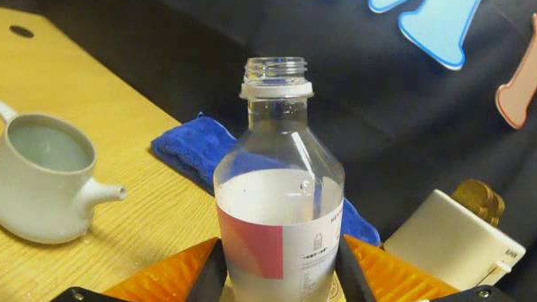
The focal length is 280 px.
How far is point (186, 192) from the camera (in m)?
0.306
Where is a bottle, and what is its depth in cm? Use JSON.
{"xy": [278, 175], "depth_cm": 9.8}
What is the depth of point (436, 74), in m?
0.450
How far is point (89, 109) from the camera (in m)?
0.329
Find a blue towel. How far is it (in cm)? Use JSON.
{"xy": [192, 146], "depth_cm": 36.6}
